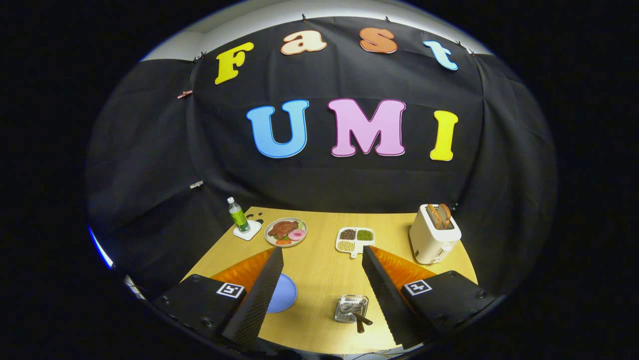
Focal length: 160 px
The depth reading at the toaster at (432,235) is 39.0 cm.
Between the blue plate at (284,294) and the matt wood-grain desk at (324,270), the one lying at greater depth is the matt wood-grain desk.
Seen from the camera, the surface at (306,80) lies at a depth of 57.5 cm.
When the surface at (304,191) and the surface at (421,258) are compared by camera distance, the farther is the surface at (304,191).
